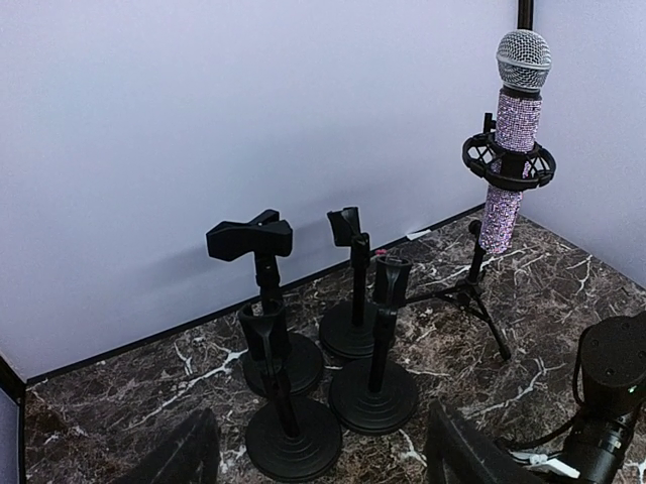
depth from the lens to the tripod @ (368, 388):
15.4 inches
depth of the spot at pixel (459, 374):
16.6 inches
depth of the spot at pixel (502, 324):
19.2 inches
